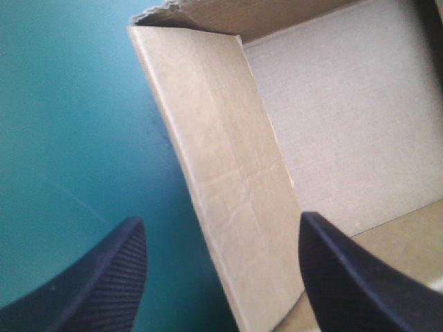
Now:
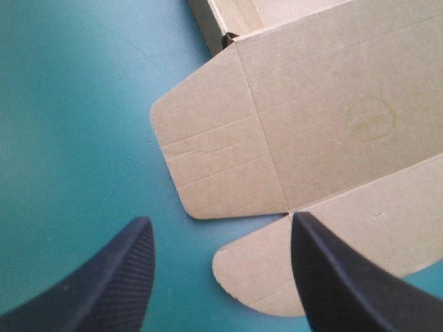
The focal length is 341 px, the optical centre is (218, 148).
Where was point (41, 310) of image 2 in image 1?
on the gripper
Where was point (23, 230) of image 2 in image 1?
out of view
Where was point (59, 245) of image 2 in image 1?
out of view
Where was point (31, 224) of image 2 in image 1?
out of view
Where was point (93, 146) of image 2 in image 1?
out of view
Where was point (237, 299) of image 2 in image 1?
out of view
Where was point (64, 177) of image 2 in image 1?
out of view
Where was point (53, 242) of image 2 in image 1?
out of view
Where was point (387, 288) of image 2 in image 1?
on the gripper
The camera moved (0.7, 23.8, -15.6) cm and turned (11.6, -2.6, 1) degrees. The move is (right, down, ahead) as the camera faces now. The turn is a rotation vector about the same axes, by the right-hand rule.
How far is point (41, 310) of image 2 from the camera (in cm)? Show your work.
Match in image 1: it moves with the camera, so can't triangulate
Depth by eye ≈ 6.7 cm
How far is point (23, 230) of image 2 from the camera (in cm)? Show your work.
Match in image 1: out of view, so can't triangulate
Depth by eye ≈ 35.4 cm
